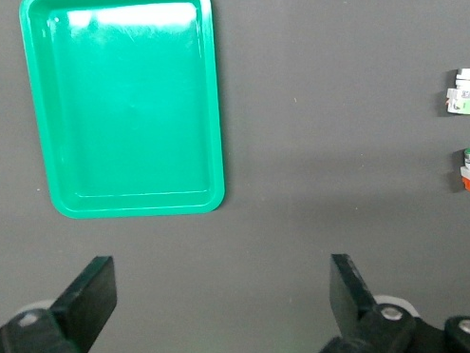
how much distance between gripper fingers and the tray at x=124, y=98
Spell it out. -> Seventeen inches
